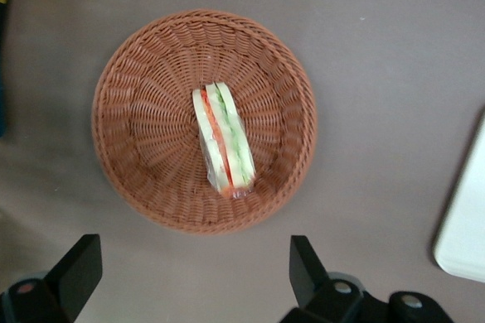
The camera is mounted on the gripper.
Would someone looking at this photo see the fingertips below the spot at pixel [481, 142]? yes
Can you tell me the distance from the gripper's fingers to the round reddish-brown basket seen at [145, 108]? approximately 32.5 cm
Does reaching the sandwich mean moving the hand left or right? right
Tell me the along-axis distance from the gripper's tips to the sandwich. approximately 21.9 cm
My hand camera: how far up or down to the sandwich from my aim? 1.2 cm up
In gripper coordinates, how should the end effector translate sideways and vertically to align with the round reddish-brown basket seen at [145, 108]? 9.5 cm left, 4.3 cm up
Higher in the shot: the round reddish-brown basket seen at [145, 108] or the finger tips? the round reddish-brown basket seen at [145, 108]
